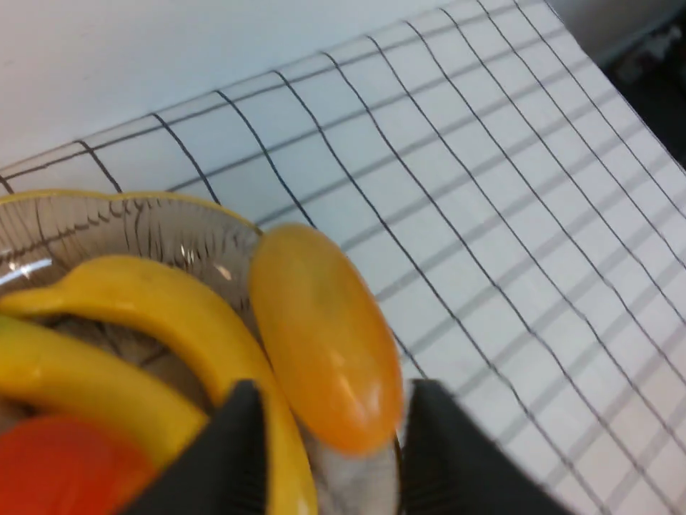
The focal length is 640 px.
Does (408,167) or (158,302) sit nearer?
(158,302)

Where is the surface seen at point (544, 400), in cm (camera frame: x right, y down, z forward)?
(13.3, 9.5, 43.0)

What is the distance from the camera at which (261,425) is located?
3.86 inches

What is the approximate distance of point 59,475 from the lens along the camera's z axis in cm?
22.9

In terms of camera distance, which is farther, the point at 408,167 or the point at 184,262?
the point at 408,167

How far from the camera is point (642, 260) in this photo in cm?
53.6

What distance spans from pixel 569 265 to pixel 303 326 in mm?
279

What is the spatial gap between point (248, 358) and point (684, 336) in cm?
38.0

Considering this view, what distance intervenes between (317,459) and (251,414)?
9.51 inches

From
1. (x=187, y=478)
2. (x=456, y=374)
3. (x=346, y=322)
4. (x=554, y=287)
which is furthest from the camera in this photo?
(x=554, y=287)

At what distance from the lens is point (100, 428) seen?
0.828 feet

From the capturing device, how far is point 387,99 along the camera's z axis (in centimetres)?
48.6

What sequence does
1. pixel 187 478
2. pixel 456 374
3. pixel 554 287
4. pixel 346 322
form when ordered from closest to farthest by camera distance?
pixel 187 478
pixel 346 322
pixel 456 374
pixel 554 287

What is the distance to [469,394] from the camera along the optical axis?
40.6 cm

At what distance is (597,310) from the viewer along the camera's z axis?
0.488m

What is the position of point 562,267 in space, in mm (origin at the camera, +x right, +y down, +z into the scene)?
(165, 7, 492)

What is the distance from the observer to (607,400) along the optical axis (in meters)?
0.454

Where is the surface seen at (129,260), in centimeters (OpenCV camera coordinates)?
(-10.4, 0.2, 31.4)

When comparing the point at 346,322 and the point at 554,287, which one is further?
the point at 554,287

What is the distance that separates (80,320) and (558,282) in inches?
13.18

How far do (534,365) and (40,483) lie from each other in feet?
1.046

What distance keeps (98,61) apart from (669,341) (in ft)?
1.472

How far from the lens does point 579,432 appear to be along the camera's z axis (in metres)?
0.431
